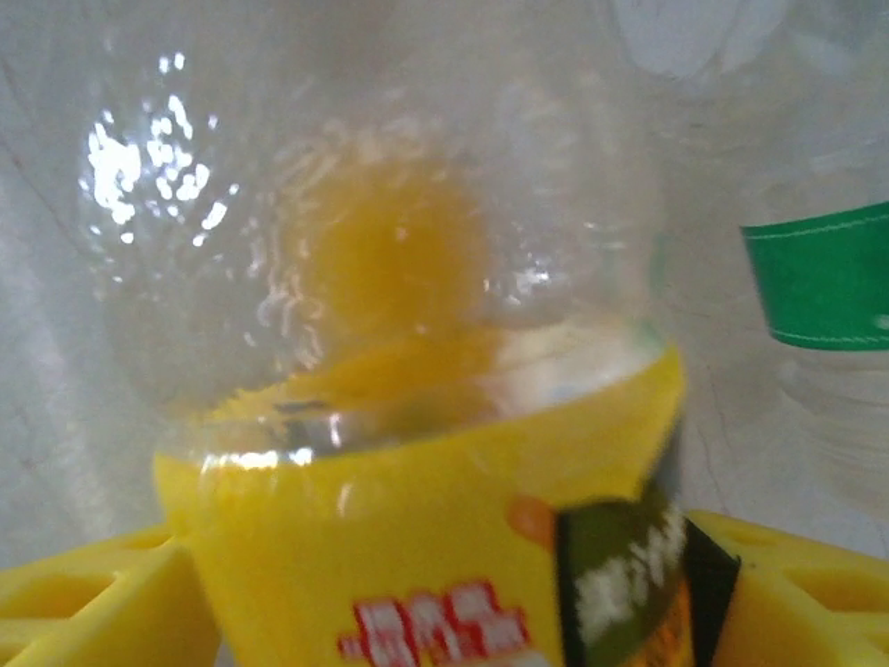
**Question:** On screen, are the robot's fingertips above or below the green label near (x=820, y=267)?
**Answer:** below

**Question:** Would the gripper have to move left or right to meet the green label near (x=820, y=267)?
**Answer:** right

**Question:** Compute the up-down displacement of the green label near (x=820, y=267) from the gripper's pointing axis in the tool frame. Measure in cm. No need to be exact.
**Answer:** up by 5 cm

